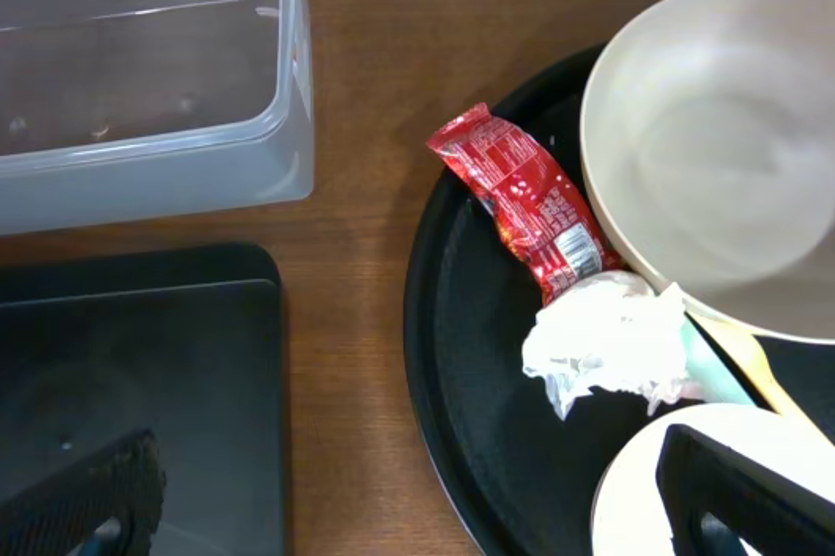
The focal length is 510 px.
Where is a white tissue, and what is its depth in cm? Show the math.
Location: (604, 342)
Endpoints: (523, 363), (681, 333)
Apparent size = √((681 − 523)² + (363 − 333)²) = 161 px
Actual size ≈ 7.7 cm
Depth = focal length × actual size / apparent size = 510 × 7.7 / 161 = 24.4 cm
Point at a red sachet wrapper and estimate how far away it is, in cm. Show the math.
Location: (501, 163)
Endpoints: (496, 223), (565, 172)
Apparent size = √((565 − 496)² + (223 − 172)²) = 86 px
Actual size ≈ 4.5 cm
Depth = focal length × actual size / apparent size = 510 × 4.5 / 86 = 26.7 cm
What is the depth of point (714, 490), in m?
0.078
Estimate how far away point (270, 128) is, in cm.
22.2
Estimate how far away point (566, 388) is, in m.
0.253
